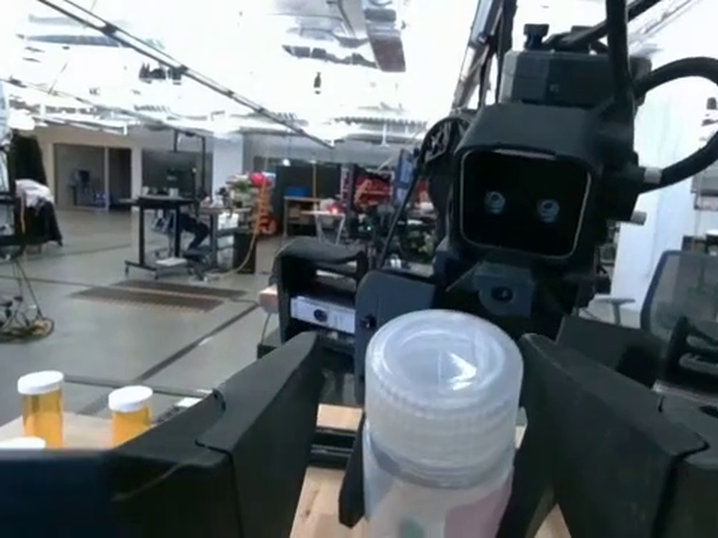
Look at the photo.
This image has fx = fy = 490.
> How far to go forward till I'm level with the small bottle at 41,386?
For the fingertips to be even with the small bottle at 41,386, the arm must advance 19.0 cm.
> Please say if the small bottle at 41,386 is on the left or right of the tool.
Relative to the end effector, the small bottle at 41,386 falls on the left.
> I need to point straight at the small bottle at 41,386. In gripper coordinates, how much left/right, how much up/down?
In the end effector's frame, pointing the fingers straight at the small bottle at 41,386 calls for a shift of 25.0 cm left and 13.3 cm down.
